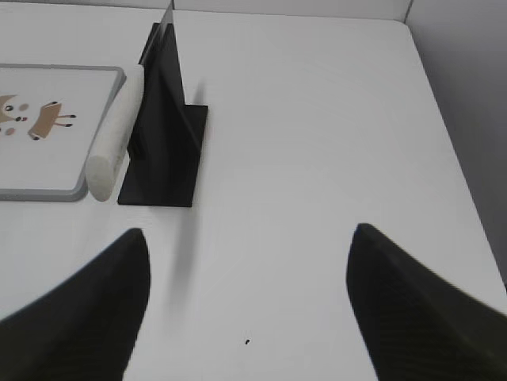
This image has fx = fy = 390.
the black stand at column 162, row 135 lateral offset from the fingertips - left by 8 cm
the black stand at column 162, row 135 approach depth from fingertips - 27 cm
